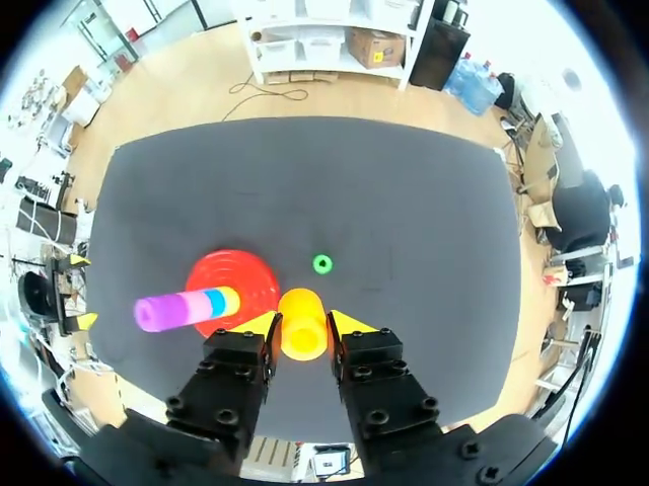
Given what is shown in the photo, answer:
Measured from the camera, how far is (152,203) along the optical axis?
0.386m

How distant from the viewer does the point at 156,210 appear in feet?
1.253

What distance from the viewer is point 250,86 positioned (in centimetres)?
133.4

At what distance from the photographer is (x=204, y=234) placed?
0.367 meters

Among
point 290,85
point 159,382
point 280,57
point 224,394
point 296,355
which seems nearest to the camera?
point 224,394

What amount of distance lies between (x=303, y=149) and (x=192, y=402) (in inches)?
16.10

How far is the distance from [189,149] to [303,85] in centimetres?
129.4

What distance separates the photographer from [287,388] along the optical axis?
1.016ft

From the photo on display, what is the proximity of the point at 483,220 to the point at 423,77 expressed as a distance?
4.781 feet

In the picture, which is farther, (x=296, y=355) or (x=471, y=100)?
(x=471, y=100)

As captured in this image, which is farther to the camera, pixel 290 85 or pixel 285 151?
pixel 290 85

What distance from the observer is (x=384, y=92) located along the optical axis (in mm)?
1239

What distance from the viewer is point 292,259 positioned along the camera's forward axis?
352 millimetres

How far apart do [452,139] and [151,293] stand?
754 mm

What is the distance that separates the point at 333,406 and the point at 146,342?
1.360 ft

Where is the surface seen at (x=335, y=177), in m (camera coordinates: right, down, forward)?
(0.042, -0.106, 0.375)

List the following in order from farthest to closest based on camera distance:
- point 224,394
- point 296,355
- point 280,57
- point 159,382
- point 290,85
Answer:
point 290,85
point 280,57
point 159,382
point 296,355
point 224,394

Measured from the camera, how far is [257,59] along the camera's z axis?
1068 mm

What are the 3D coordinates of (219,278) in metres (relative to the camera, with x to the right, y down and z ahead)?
(-0.152, 0.070, 0.327)

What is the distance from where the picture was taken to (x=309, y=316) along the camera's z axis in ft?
0.397

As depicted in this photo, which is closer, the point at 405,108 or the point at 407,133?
the point at 407,133

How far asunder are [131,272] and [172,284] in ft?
0.465

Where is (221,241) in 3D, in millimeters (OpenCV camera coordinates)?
(-162, 9, 363)
